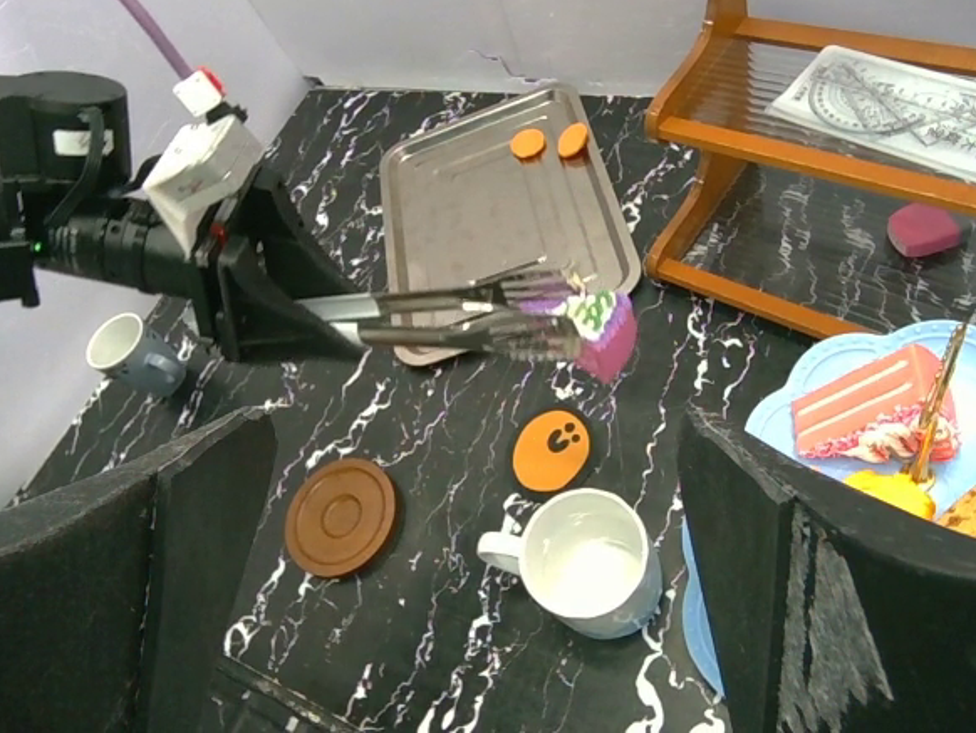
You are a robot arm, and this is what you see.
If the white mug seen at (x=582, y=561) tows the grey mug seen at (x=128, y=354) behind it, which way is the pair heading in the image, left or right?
right
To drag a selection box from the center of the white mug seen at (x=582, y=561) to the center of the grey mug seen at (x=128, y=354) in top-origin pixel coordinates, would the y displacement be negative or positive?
negative
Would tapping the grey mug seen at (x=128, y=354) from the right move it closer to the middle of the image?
no
